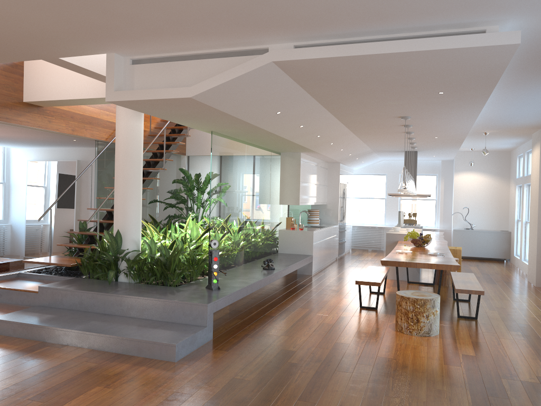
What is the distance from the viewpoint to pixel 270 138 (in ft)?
22.2

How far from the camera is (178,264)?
5554mm

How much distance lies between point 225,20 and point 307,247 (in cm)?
577

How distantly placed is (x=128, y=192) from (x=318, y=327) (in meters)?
2.73

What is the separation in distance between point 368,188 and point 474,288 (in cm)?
799

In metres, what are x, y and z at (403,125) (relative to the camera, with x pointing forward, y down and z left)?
(6.85, -1.13, -1.95)

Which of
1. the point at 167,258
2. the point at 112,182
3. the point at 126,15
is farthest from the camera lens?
the point at 112,182

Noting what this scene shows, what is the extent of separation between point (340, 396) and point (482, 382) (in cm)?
122

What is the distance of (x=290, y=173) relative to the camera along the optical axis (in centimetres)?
878

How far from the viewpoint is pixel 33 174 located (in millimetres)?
10013

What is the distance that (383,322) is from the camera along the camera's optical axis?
5444 mm

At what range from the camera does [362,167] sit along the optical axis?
1318 cm

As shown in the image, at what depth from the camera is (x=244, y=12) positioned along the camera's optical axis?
326 centimetres

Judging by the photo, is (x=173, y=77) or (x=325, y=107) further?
(x=325, y=107)

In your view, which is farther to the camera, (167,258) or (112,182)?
(112,182)

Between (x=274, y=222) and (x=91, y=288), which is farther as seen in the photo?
(x=274, y=222)

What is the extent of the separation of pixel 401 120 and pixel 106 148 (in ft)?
15.6

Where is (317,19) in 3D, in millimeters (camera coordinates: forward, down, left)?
(3351, -1313, -334)

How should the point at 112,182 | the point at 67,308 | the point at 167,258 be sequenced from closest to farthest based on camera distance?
the point at 67,308 → the point at 167,258 → the point at 112,182

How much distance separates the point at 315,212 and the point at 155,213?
11.4 ft

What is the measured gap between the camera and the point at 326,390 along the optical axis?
349 centimetres

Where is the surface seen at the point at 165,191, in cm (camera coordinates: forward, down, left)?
(959, -23, 216)

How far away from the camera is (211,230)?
6.12 m
